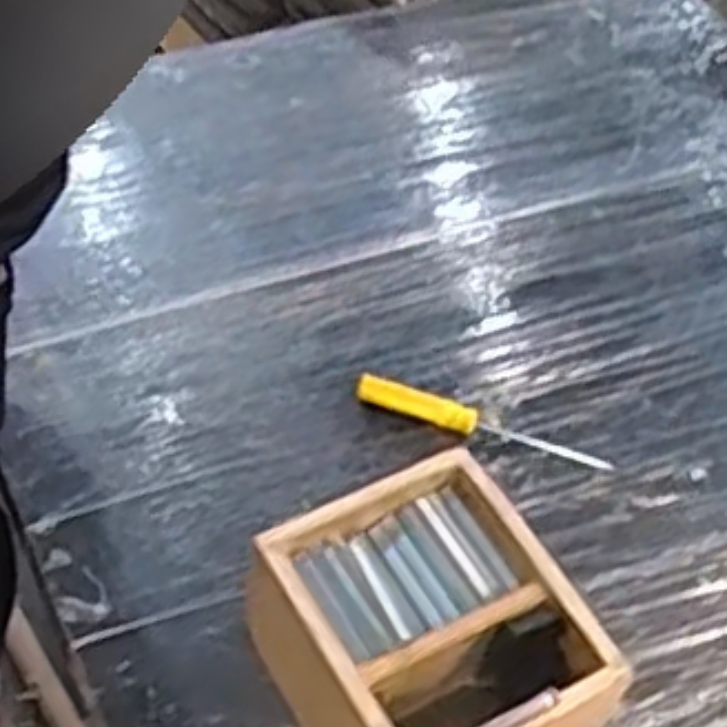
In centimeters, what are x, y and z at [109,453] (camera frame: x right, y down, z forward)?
(-22.5, 7.9, 113.5)

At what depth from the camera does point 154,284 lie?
1273 millimetres

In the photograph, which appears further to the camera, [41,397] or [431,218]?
[431,218]

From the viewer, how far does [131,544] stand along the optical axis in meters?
1.061

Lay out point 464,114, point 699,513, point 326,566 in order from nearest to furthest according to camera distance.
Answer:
point 326,566
point 699,513
point 464,114

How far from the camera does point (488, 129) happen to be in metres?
1.503

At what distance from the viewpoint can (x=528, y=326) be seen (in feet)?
4.196

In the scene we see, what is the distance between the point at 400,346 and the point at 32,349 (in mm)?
348

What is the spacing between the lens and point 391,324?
4.078 ft

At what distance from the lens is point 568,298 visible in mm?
1309

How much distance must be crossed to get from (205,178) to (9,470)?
0.426m

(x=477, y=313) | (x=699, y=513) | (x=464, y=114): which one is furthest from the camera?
(x=464, y=114)

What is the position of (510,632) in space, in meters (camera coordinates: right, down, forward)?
(0.105, 0.193, 0.931)

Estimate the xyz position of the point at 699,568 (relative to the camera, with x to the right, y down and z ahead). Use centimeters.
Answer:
(28.7, 17.6, 112.0)

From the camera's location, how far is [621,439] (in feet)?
3.936

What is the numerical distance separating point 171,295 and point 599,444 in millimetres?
434

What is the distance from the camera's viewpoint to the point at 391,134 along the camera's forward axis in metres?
1.471

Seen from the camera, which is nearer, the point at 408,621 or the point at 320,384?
the point at 408,621

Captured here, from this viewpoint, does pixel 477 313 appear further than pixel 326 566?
Yes

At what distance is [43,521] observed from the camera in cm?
107.0

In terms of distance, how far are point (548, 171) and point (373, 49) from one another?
0.953 ft

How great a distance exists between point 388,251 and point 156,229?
0.240 m

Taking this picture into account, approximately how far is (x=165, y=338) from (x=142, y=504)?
0.196 meters
